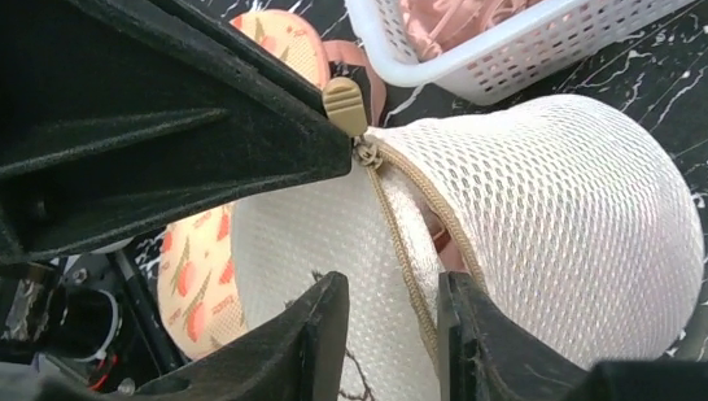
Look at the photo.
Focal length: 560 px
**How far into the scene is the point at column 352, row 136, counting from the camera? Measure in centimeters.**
14.8 centimeters, roughly.

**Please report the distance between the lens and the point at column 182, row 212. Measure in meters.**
0.140 meters, roughly.

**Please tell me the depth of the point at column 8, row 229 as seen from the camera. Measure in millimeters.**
Estimated at 123 millimeters.

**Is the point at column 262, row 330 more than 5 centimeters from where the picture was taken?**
yes

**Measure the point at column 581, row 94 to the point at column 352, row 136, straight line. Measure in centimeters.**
My estimate is 28.6 centimeters.

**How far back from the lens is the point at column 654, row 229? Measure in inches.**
It's roughly 8.4 inches from the lens.

